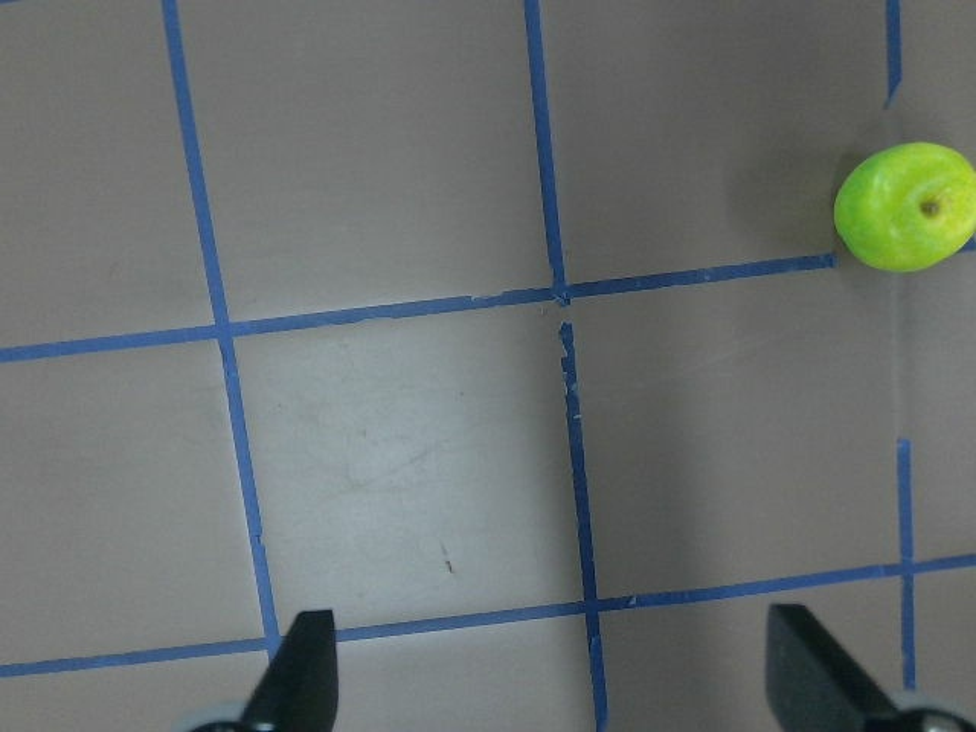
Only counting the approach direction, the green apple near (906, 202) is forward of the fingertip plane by 0.29 metres.
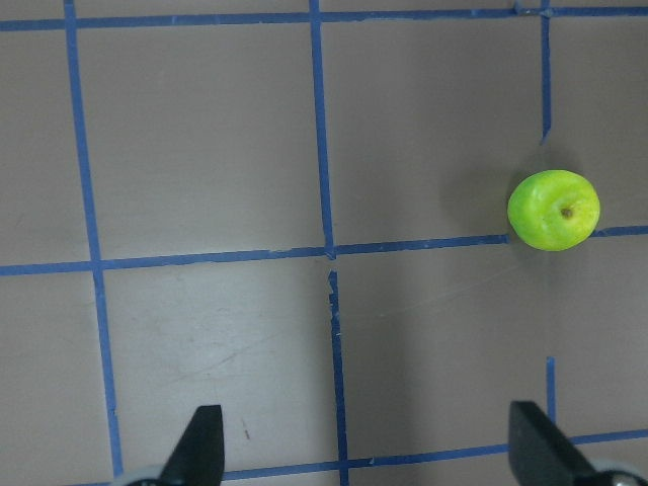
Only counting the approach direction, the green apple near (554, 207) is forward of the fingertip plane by 0.30 metres.
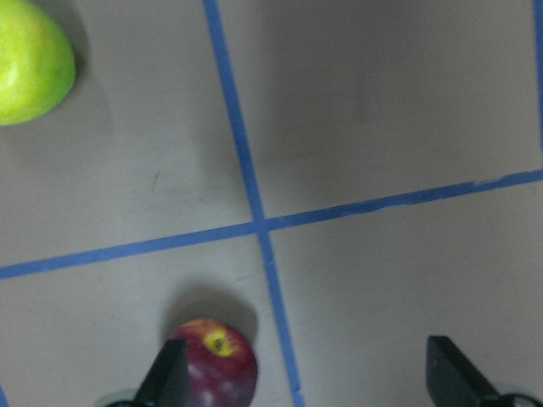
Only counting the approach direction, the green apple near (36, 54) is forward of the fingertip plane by 0.07 metres.
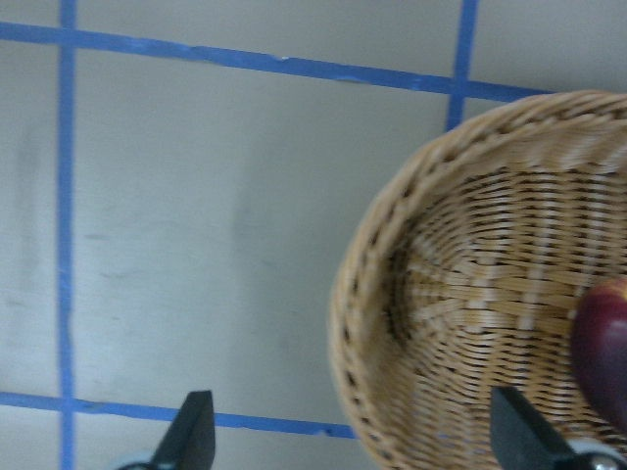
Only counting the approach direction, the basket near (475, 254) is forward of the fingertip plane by 0.13 metres.
